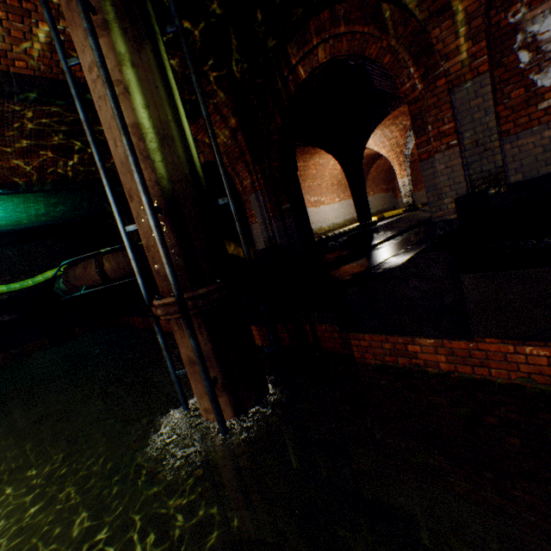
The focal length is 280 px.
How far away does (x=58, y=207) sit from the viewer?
1165 cm

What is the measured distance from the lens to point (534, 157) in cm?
382

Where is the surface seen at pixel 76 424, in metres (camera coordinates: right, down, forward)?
(-9.56, 7.12, 13.21)

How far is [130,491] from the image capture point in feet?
27.3

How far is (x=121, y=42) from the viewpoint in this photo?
9.83ft

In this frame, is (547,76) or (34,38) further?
(34,38)

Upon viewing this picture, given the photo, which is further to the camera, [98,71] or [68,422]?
[68,422]

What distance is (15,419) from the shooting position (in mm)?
12844

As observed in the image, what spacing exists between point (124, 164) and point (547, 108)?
5415 mm

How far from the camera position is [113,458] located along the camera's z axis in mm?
10148

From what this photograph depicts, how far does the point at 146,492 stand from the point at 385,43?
1208 centimetres

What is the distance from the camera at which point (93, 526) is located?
764 centimetres

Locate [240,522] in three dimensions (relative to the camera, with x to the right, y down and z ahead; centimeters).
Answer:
(-49, 349, 390)

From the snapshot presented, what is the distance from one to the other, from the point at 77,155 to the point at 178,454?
31.4 feet

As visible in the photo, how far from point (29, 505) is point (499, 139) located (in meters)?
15.9

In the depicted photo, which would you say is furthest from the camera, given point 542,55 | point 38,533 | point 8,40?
point 38,533

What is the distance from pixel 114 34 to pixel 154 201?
179 cm

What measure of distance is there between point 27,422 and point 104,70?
17058 millimetres

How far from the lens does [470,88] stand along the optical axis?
3924 mm

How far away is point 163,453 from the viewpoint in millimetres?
9273

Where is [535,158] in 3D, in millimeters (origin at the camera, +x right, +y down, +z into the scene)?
(3601, -1618, 3822)

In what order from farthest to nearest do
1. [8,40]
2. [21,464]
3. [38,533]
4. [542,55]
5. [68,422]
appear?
1. [68,422]
2. [21,464]
3. [38,533]
4. [8,40]
5. [542,55]
